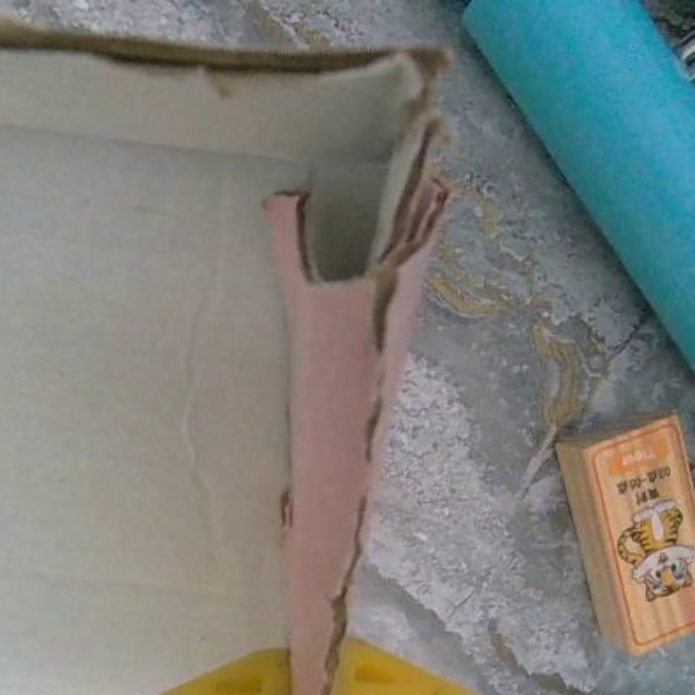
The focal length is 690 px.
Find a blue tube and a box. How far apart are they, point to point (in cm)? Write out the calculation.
Blue tube: at (592, 71), depth ≈ 15.2 cm
Box: at (627, 474), depth ≈ 17.8 cm
Difference in the image plane ≈ 9.4 cm
Depth difference = 17.8 - 15.2 = 2.6 cm
Total distance = √(difference in the image plane² + depth difference²) = √(9.4² + 2.6²) = 9.8 cm
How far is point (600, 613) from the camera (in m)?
0.191
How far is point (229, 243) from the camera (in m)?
0.136
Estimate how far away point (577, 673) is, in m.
0.196
